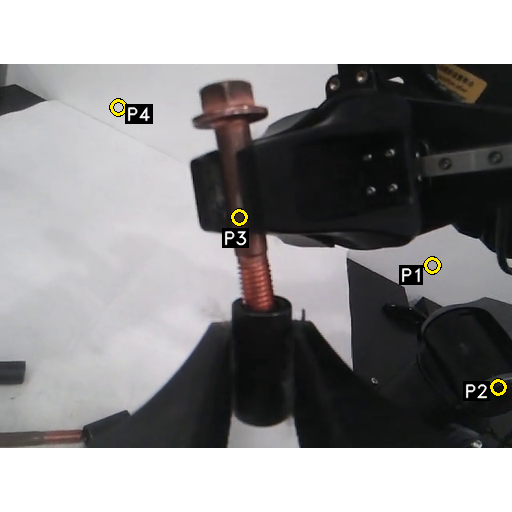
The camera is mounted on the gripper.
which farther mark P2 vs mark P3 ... Mark P2.
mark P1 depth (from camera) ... 737 mm.
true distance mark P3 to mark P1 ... 723 mm.
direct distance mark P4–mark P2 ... 638 mm.
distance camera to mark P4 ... 652 mm.
